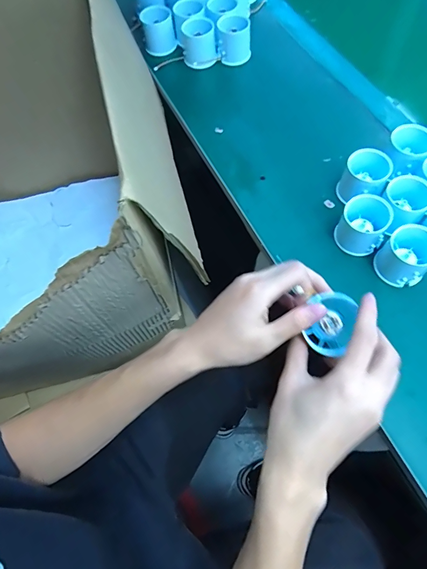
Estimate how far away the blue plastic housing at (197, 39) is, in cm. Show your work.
Opposite edges: (195, 16), (201, 69)
True span ≈ 8.9 cm
Apparent span = √((201 − 195)² + (69 − 16)²) = 53 px
Focal length ≈ 360 px
Distance from the camera = focal length × true span / apparent span = 360 × 8.9 / 53 = 60.5 cm
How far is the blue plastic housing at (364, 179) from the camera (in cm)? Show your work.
Opposite edges: (340, 176), (390, 176)
True span ≈ 6.4 cm
Apparent span = 390 − 340 = 50 px
Distance from the camera = focal length × true span / apparent span = 360 × 6.4 / 50 = 46.1 cm
